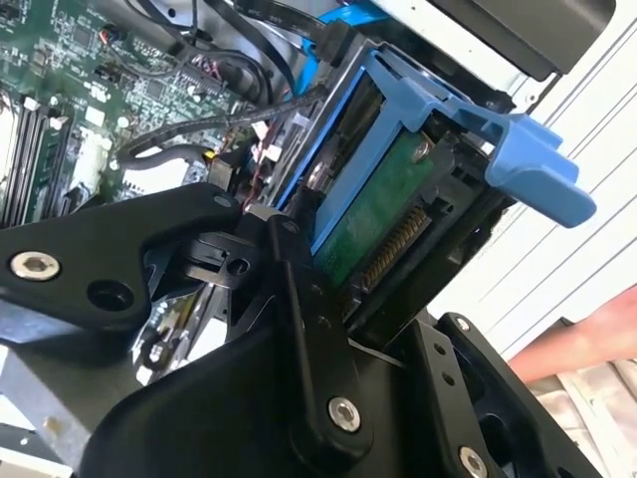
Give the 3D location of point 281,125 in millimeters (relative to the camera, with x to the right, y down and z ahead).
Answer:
(-24, -74, 263)

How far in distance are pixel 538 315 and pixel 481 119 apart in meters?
0.421

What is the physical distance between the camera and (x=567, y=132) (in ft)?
1.084

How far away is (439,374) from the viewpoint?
0.293 feet

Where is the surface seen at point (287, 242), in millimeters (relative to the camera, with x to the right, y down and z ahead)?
(-8, 1, 109)

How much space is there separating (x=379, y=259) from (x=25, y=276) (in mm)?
73

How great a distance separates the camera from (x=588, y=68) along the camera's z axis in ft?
0.998

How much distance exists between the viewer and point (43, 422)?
0.062 metres

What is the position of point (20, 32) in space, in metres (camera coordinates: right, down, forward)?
(-0.221, -0.153, 0.291)

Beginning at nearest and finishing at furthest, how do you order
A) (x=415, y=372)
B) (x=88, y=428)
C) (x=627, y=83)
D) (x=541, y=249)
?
1. (x=88, y=428)
2. (x=415, y=372)
3. (x=627, y=83)
4. (x=541, y=249)

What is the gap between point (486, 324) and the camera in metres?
0.444

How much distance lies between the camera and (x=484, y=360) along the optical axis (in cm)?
10.7

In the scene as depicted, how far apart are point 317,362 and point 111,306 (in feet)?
0.125

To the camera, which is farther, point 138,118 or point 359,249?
point 138,118

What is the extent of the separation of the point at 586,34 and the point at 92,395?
192 millimetres

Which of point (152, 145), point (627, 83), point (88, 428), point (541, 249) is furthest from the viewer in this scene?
point (541, 249)

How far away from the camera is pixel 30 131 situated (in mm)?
314

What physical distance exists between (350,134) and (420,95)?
46 mm

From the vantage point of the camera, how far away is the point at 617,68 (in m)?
0.303

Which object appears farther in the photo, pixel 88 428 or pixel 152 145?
pixel 152 145

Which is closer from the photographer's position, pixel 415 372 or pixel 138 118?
pixel 415 372

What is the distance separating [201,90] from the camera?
0.306 metres
